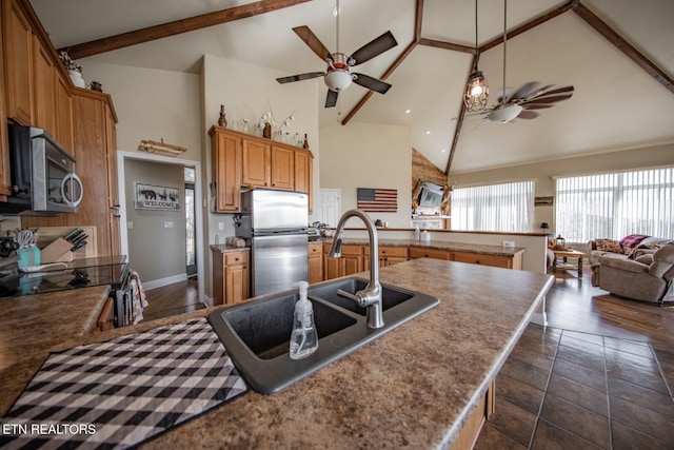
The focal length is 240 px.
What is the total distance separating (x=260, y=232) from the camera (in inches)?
115

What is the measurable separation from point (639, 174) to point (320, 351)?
28.5ft

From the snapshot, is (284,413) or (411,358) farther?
(411,358)

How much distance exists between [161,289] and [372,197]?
4595 millimetres

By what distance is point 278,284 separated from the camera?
3033mm

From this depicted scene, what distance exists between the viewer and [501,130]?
5.97 metres

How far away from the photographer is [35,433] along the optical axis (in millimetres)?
357

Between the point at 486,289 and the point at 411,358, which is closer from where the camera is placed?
the point at 411,358

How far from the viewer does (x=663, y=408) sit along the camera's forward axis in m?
1.51

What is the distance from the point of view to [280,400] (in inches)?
17.7

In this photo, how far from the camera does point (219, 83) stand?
320cm

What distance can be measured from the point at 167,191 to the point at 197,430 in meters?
5.04

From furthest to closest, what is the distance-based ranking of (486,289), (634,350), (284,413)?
(634,350) > (486,289) > (284,413)

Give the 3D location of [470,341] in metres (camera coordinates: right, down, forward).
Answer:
(0.39, 0.34, 0.69)

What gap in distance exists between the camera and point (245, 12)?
248cm

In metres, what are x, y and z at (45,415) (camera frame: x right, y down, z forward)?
(-0.48, 0.31, 0.39)

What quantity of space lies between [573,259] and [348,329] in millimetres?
8762

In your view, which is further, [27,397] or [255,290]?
[255,290]

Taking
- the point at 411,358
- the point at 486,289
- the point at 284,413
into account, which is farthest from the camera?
the point at 486,289

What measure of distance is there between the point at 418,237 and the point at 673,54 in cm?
478

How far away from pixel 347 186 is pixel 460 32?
3.38 metres

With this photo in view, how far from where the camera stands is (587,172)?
5996mm

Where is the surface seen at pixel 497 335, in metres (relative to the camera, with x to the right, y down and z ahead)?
(0.49, 0.34, 0.72)
